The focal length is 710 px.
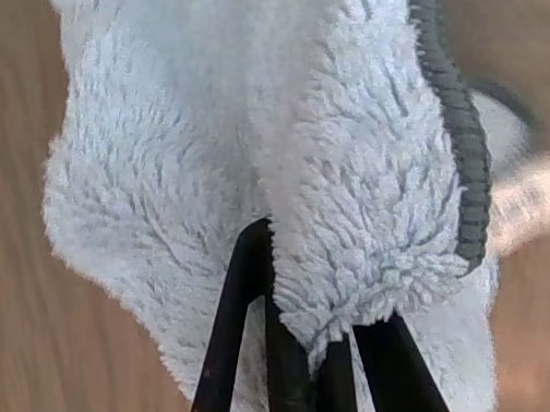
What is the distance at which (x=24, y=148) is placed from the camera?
9.41 inches

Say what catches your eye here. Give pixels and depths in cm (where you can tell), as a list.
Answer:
- cloth [259, 89]
- white tag [537, 195]: 22.8 cm

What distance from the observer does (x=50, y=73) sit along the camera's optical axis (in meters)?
0.23

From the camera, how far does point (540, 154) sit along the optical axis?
22.6cm

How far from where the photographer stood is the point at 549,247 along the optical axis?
0.23 m

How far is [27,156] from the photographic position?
240 mm

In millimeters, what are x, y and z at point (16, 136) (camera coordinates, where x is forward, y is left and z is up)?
(238, 87, 23)

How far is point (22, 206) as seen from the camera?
0.806 ft

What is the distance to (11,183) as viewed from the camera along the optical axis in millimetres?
243

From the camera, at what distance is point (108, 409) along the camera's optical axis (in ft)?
0.88
